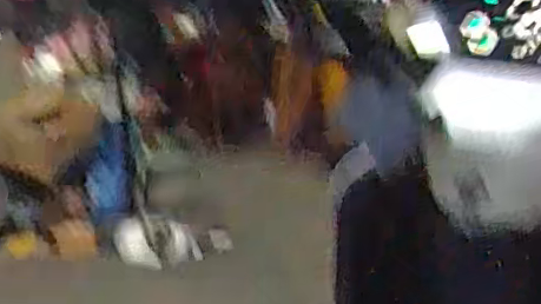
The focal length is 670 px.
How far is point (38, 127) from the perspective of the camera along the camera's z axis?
2513mm

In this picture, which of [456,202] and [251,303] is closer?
[456,202]

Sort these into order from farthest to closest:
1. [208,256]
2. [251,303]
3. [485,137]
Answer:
[208,256], [251,303], [485,137]

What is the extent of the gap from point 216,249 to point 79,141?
72.3cm

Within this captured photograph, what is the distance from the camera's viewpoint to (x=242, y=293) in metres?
2.442

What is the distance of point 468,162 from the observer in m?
0.466

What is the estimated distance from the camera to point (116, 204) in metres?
2.887

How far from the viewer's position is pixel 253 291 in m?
2.445

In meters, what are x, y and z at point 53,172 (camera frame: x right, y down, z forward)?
(-0.896, 0.085, 2.801)

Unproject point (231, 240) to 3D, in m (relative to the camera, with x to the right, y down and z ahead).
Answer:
(-0.161, 0.368, 2.797)

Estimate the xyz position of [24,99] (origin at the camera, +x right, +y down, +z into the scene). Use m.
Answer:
(-0.906, -0.193, 2.494)

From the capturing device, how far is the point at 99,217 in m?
2.878

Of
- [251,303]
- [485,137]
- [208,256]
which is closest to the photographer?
[485,137]

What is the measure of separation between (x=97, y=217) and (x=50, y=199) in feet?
0.675

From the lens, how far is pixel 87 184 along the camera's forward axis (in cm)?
285.7

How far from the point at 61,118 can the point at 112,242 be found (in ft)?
1.819

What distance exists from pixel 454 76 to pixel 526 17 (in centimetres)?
8.5

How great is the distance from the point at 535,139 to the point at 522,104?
0.027 meters

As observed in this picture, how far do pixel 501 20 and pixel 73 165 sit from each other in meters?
2.563

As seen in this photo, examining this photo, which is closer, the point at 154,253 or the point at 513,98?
the point at 513,98

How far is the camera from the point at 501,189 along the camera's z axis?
46.6 centimetres

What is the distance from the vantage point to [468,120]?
46.4cm

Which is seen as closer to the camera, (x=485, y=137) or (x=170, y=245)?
(x=485, y=137)
